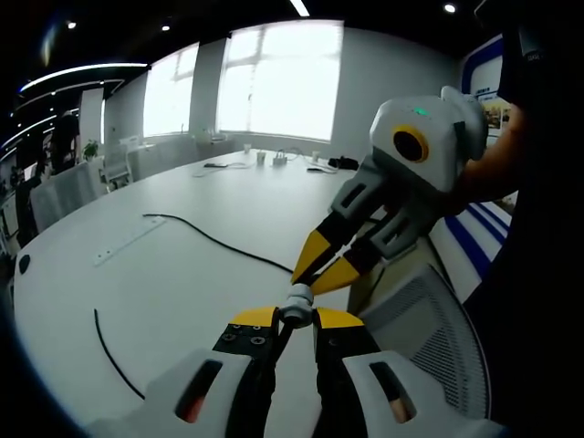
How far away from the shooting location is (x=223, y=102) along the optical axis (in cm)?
253.2

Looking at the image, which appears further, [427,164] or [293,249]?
[293,249]

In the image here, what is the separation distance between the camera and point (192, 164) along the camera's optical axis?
1247 millimetres

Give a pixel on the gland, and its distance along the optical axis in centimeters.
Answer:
(295,304), 11.2 centimeters

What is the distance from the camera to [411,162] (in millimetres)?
113

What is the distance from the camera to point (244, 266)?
412mm

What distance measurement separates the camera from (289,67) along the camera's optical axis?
6.650 ft

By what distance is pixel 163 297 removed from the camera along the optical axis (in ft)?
0.954

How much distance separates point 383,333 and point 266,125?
2780 mm

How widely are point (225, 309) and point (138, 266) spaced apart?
0.844 ft

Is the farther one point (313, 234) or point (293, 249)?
point (293, 249)

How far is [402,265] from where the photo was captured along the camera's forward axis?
5.691 ft

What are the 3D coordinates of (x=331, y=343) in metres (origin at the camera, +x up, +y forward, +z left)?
(-0.052, 0.069, -0.015)

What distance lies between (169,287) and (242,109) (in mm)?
2896

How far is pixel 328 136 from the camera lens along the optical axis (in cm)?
230.5

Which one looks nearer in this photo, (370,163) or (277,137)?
(370,163)

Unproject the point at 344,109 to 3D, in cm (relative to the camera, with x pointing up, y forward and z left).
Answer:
(135.8, 203.1, -60.2)

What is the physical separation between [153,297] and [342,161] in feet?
5.446
